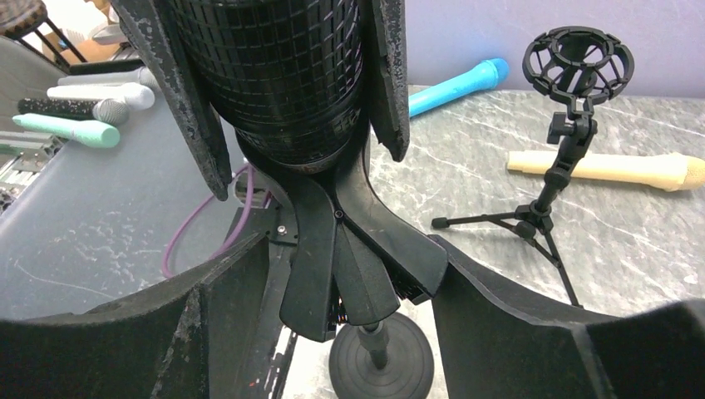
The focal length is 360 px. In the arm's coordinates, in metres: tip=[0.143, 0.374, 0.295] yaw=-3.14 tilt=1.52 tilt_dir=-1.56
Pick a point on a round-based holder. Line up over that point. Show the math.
Round-based holder: at (400, 380)
Spot straight below the gripper: (345, 243)
Offset right in the image ≈ 0.028 m
Offset up in the image ≈ 0.002 m
Image right, in the arm's axes = (cos(yaw), sin(yaw)) = (cos(-3.14), sin(-3.14)) = (-1.000, -0.002)
Image up, in the arm's axes = (-sin(yaw), cos(yaw)) = (0.002, -1.000)
Move = offset right * image right + offset up * image up = 0.028 * (-1.000, -0.002) + 0.002 * (0.002, -1.000) = (-0.028, -0.002) m
Target = tip + move = (0.143, 0.374) + (-0.028, -0.002) = (0.115, 0.372) m
Distance to move = sqrt((-0.028)^2 + (-0.002)^2) = 0.028 m
Lined up before the move (within 0.02 m)? 0.028 >= 0.02, so no
